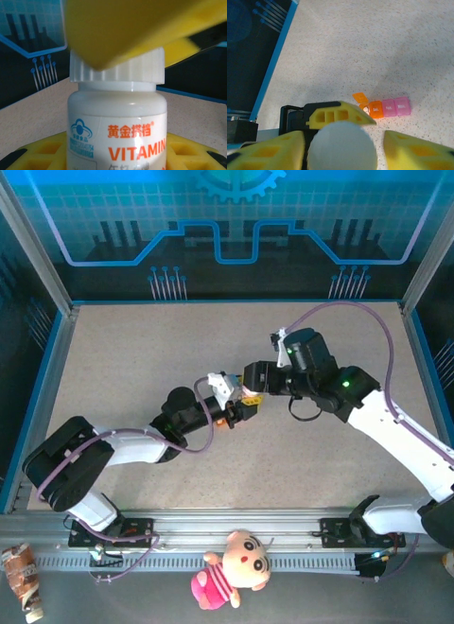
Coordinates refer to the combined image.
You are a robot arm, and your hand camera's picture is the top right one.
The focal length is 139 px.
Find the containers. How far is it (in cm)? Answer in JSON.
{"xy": [388, 107], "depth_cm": 30.9}
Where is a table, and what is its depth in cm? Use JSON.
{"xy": [369, 42], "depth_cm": 40.8}
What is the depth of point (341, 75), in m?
0.43
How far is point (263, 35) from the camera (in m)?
0.65
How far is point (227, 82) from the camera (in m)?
0.57
